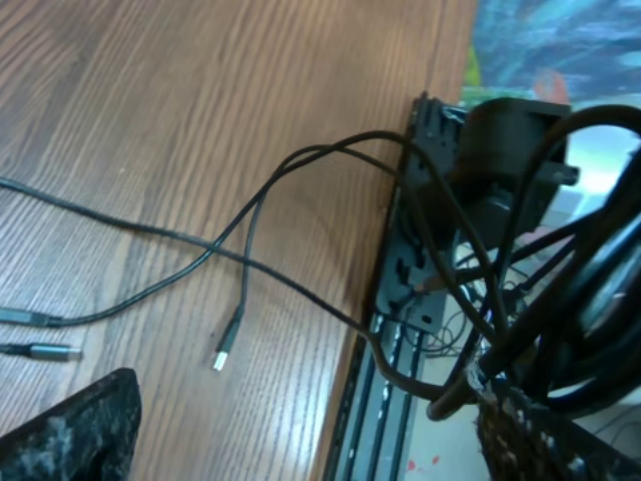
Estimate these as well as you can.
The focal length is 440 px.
The range from the camera to the spot at (146, 336) is 30.5 cm.
In terms of distance to the camera, between the spot at (327, 294) and the spot at (4, 388) the larger belongs to the spot at (327, 294).
The camera sees the spot at (212, 254) at a depth of 34.1 cm.
